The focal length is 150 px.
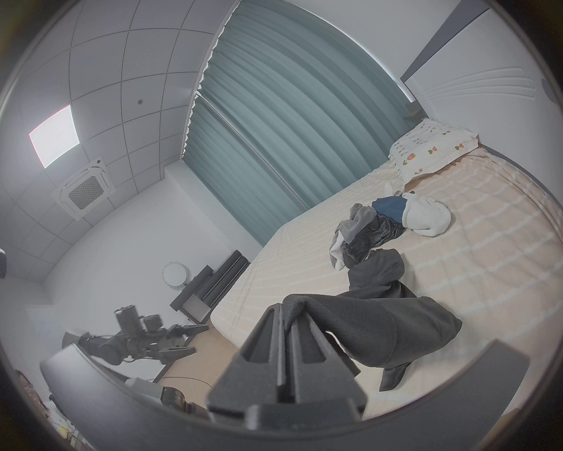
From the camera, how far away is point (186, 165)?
9.759ft

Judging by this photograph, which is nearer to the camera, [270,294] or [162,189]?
[270,294]

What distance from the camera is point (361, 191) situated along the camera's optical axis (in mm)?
1014

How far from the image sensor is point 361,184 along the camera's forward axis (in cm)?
111.0

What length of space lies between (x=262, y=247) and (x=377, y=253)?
122.57 inches

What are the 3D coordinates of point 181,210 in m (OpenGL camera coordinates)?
(-2.189, 0.344, -2.994)

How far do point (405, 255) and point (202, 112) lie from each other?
2965mm

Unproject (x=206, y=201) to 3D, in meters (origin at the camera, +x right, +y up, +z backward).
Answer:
(-1.575, 0.509, -3.009)

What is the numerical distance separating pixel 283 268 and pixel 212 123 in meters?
2.406

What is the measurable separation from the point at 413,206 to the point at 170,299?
3456 mm

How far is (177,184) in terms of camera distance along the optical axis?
2.772m

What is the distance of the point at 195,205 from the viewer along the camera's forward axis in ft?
9.416

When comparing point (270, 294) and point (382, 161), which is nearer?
point (270, 294)

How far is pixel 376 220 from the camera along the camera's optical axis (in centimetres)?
49.7

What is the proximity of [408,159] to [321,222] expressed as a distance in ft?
2.331

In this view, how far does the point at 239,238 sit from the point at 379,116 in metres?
3.070

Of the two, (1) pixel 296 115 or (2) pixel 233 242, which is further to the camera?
(2) pixel 233 242

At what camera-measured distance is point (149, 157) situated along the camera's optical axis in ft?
6.802

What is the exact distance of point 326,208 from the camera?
129.7 centimetres

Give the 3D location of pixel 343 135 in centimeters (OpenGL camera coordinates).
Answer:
(65.0, 92.8, -136.2)

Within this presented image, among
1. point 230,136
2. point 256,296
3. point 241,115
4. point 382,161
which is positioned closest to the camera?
point 256,296

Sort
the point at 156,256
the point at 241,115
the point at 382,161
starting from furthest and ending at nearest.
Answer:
the point at 156,256, the point at 241,115, the point at 382,161

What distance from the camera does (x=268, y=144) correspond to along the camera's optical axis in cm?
183.1
